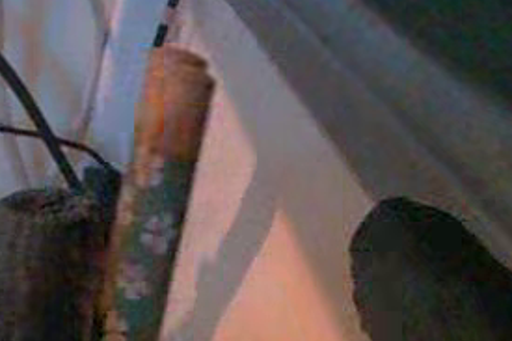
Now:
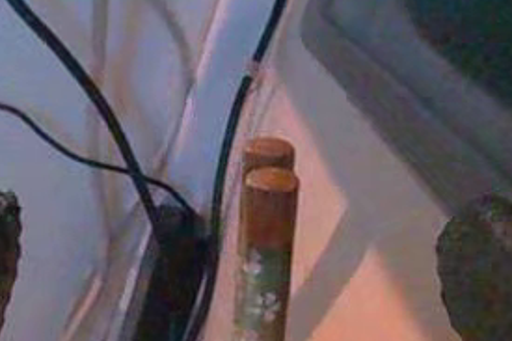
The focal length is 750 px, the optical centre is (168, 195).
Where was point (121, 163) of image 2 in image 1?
[32, 125]
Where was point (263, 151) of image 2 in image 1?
moved
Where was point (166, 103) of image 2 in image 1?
[82, 58]
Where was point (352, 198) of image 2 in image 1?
[262, 155]
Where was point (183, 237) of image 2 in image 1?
[108, 201]
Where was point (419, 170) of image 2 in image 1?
[324, 121]
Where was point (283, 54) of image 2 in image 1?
out of view
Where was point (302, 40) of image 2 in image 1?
out of view
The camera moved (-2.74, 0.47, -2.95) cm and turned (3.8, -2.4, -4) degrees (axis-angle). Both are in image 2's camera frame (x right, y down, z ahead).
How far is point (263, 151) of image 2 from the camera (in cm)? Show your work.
Same point in image 1: it moved, so can't triangulate
Depth ≈ 10.1 cm
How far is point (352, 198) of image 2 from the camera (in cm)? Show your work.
Same point in image 1: (262, 155)
Lens distortion: small
Corrected for the turn = (262, 155) rotated by (-3.8, 2.4, 4) degrees = (295, 212)
Disparity in x = 295 - 352 = -57 px
Pixels from centre = 295 - 168 = 127 px
Depth = (focal length · move right - pixels from centre · move ahead) / disparity = (750 · (-2.74) - 127 · (-2.95)) / (-57) = (-2055 - (-374.65)) / (-57) = -1680.35 / (-57) = 29.5 cm
